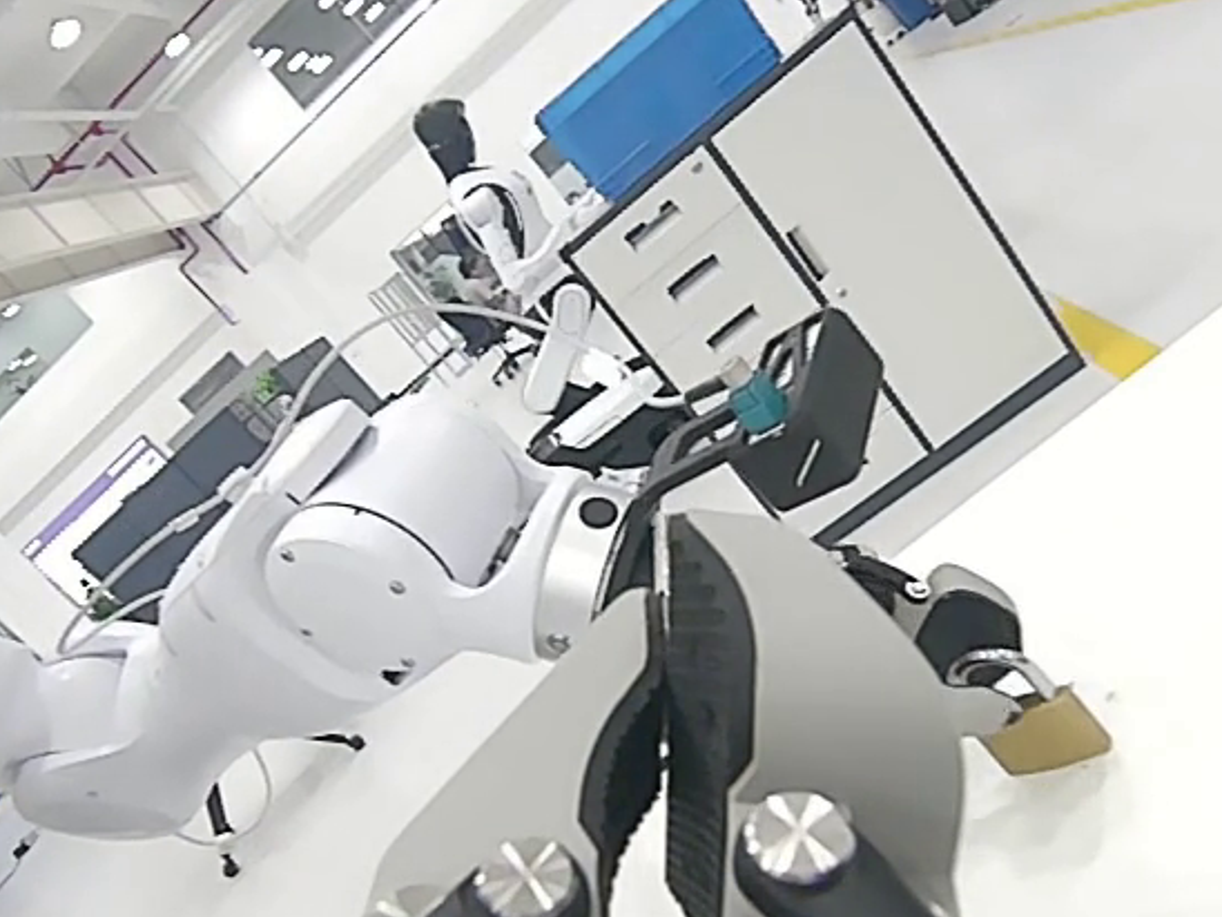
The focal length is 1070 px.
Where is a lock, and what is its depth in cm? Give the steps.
Position in the image: (1046, 735)
Opposite edges: (963, 656), (1072, 765)
Span in the image = √((1072 − 963)² + (765 − 656)²) = 154 px
Real span ≈ 6.2 cm
Depth = focal length × real span ÷ span in the image = 1070 × 6.2 ÷ 154 = 43.1 cm
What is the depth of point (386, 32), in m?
6.355
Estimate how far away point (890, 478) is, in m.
2.565
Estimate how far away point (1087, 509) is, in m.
0.539
